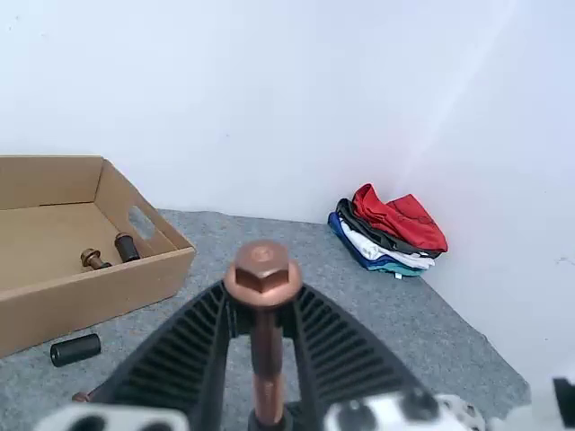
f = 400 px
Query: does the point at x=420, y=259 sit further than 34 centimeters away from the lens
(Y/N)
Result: Y
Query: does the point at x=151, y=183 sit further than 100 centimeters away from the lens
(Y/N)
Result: N
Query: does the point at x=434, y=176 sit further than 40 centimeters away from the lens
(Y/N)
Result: Y
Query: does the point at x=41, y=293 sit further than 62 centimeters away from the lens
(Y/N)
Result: N
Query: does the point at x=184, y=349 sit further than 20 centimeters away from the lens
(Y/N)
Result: N
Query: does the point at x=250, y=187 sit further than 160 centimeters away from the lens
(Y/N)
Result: N
